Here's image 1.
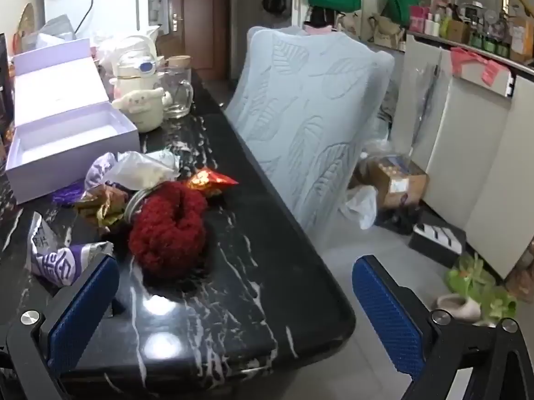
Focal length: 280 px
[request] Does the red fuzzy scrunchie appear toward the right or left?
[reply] Left.
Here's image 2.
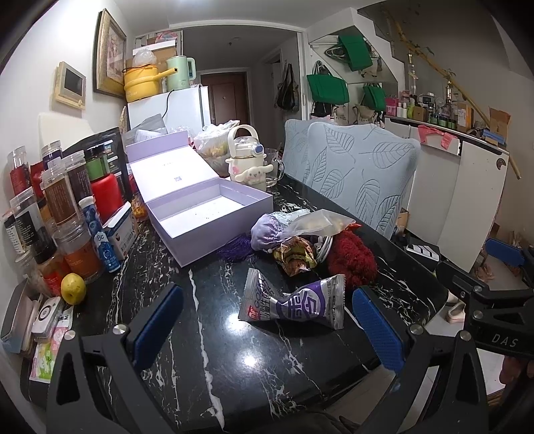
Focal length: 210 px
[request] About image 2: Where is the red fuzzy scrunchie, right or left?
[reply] Right.
